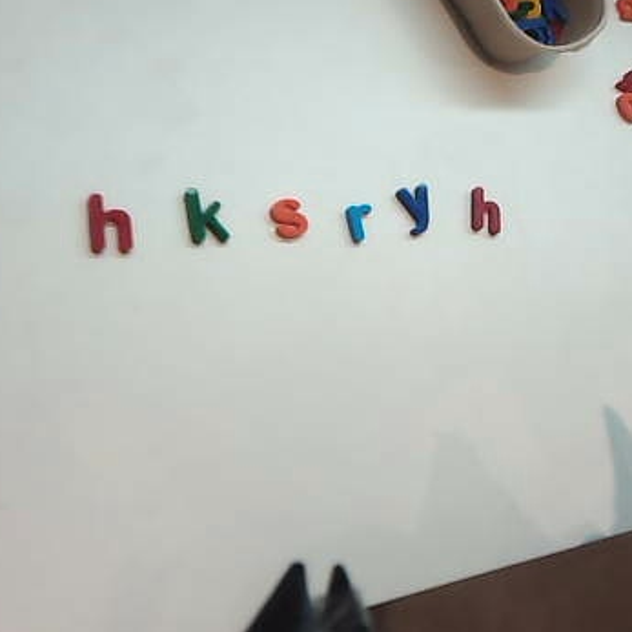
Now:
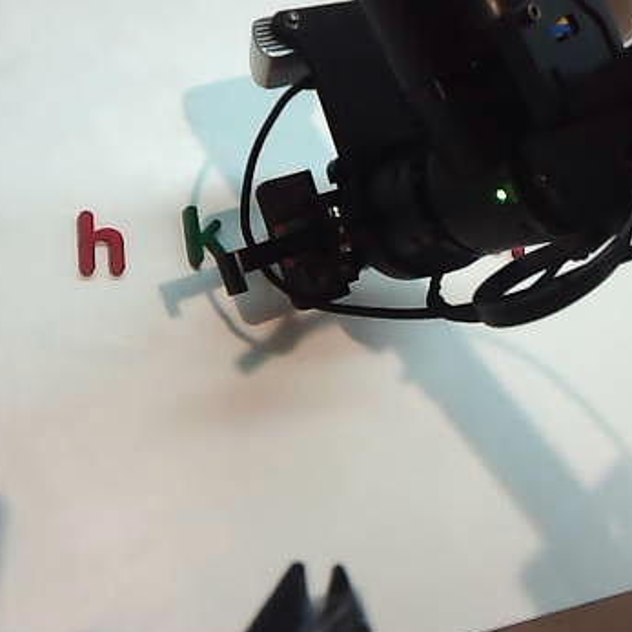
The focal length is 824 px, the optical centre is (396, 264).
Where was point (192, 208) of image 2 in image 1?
[193, 191]
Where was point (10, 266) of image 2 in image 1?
[28, 246]
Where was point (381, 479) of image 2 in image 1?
[373, 439]
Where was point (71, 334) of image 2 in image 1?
[87, 308]
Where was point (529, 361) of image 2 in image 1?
[505, 331]
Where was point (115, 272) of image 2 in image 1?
[123, 250]
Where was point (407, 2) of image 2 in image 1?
moved
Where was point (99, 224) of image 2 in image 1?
[108, 206]
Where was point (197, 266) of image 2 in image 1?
[199, 244]
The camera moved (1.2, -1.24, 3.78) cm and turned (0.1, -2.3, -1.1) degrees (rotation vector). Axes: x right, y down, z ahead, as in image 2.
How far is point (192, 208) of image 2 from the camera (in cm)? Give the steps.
In image 1: (193, 191)
Lens distortion: small
Without the rotation = (193, 191) rotated by (-0.1, 2.3, 1.1) degrees = (229, 190)
Shift in x = 229 - 192 = 37 px
Pixels from centre = 229 - 396 = -167 px
Depth = (focal length · move right - pixels from centre · move ahead) / shift = (824 · 1.2 - (-167) · 3.78) / 37 = (988.8 - (-631.26)) / 37 = 1620.06 / 37 = 43.8 cm
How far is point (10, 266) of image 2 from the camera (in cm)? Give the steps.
In image 1: (28, 246)
Lens distortion: small
Without the rotation = (28, 246) rotated by (-0.1, 2.3, 1.1) degrees = (67, 241)
Shift in x = 67 - 10 = 57 px
Pixels from centre = 67 - 396 = -329 px
Depth = (focal length · move right - pixels from centre · move ahead) / shift = (824 · 1.2 - (-329) · 3.78) / 57 = (988.8 - (-1243.62)) / 57 = 2232.42 / 57 = 39.2 cm
